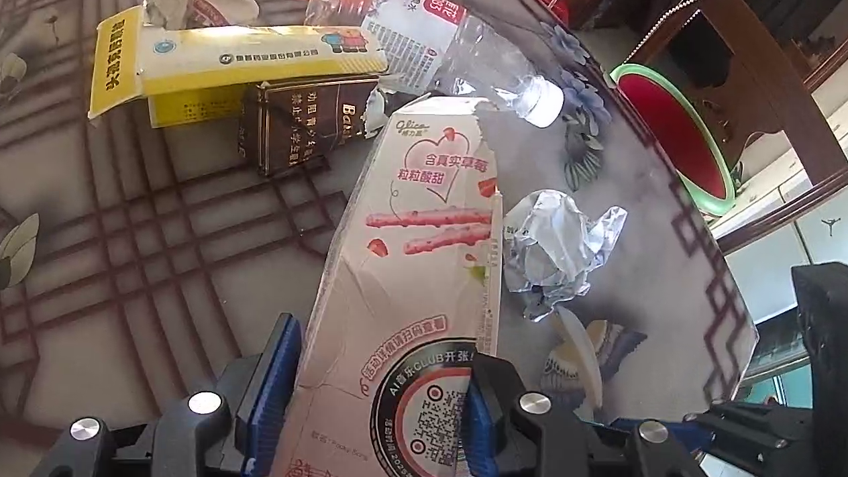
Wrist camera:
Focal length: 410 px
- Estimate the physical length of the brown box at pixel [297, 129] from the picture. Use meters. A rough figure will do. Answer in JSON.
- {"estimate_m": 0.06}
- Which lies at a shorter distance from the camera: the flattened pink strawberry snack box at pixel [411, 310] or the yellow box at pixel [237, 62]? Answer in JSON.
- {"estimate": "flattened pink strawberry snack box"}
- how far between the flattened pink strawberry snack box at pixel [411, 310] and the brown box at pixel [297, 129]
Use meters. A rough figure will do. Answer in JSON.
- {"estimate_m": 0.12}
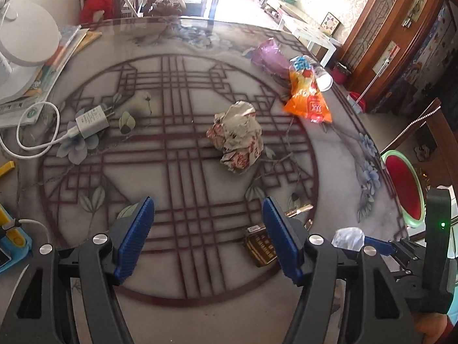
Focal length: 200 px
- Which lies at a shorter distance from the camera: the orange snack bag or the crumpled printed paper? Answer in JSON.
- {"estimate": "crumpled printed paper"}
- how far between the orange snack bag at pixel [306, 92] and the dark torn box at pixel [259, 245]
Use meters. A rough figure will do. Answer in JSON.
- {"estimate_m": 0.27}
